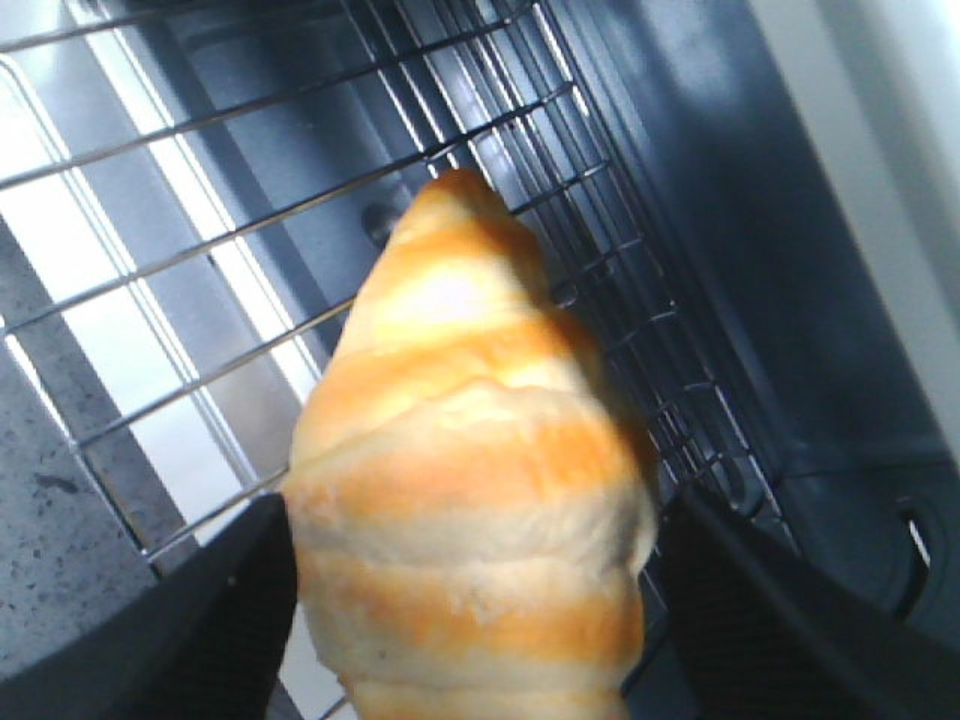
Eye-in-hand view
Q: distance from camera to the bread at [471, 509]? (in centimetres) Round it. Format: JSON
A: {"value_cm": 11}
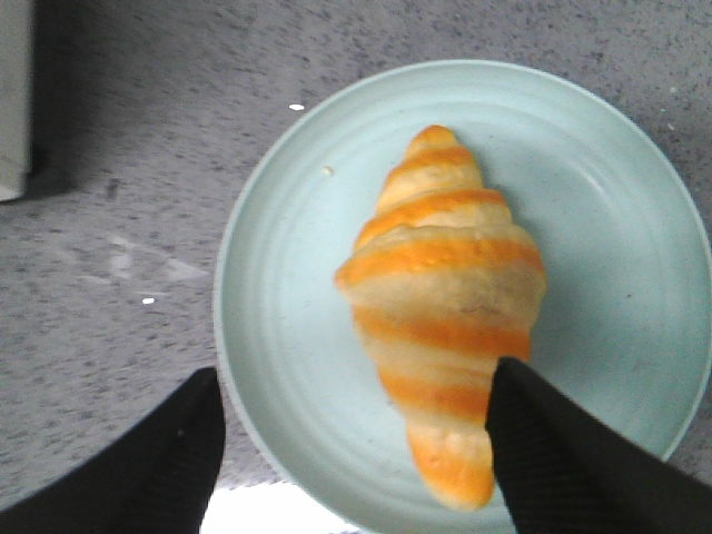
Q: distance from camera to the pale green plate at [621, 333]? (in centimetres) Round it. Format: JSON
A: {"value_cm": 24}
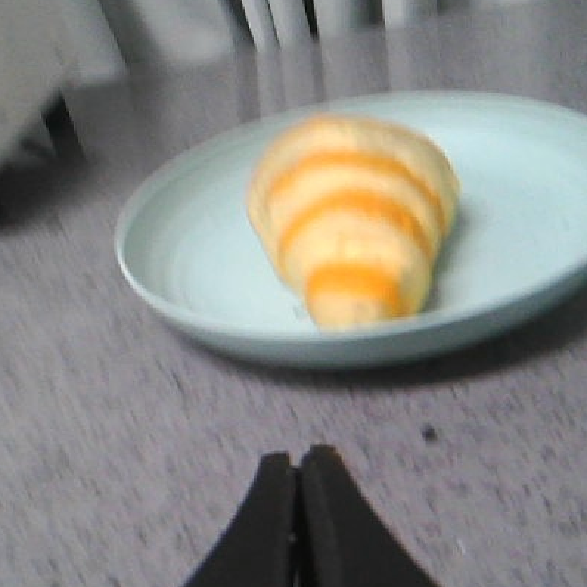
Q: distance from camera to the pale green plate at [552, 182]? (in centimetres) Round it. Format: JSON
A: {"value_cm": 31}
